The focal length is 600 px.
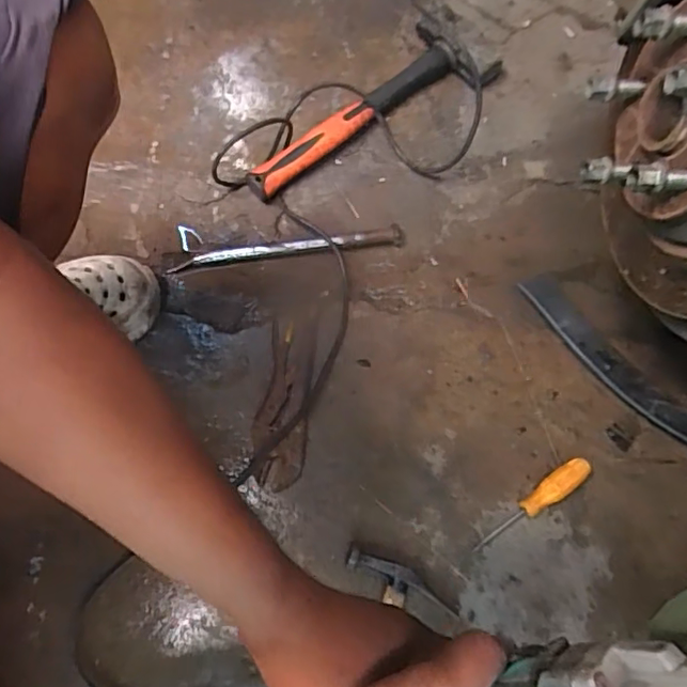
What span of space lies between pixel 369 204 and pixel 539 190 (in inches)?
9.22

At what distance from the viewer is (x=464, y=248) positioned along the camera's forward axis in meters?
0.810

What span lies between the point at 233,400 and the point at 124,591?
0.236m

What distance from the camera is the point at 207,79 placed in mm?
811

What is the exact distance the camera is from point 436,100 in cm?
85.4

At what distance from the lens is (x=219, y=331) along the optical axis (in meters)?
0.725

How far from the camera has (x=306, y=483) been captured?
669 millimetres

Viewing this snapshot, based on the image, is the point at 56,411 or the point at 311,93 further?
the point at 311,93

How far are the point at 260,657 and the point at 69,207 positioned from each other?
0.301 m

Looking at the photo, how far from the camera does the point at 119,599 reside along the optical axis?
23.81 inches

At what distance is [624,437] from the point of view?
2.398 feet

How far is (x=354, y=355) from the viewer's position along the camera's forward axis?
0.730m

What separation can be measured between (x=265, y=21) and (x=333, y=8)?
0.109 m

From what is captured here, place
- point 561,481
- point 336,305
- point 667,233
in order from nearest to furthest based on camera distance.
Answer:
1. point 667,233
2. point 561,481
3. point 336,305

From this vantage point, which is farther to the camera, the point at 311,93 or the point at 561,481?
the point at 311,93

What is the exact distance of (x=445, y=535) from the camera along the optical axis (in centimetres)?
67.0

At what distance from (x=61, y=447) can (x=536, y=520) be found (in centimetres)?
55.3

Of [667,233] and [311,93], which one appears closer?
[667,233]

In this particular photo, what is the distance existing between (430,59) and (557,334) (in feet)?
1.368

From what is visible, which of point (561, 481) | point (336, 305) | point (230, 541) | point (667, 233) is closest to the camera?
point (230, 541)

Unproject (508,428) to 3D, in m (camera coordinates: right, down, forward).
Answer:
(0.187, 0.099, 0.724)

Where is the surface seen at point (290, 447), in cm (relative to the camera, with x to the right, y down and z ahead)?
(-6.2, 11.7, 67.2)

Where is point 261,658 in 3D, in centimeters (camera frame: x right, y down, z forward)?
(-4.7, 17.5, 33.0)
